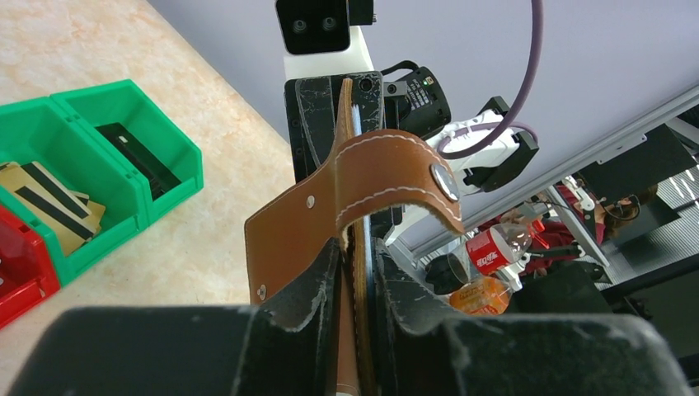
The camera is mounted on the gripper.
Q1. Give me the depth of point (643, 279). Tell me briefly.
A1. The camera is 13 feet from point (643, 279).

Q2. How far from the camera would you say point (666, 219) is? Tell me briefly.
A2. Around 14 feet.

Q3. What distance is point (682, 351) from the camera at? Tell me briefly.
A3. Depth: 12 feet.

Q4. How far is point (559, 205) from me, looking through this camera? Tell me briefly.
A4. 3 feet or so.

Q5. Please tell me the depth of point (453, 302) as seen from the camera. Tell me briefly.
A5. It's roughly 3 feet from the lens.

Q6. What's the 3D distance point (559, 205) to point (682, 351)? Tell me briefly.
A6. Approximately 13 feet.

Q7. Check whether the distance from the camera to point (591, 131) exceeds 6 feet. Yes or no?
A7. no

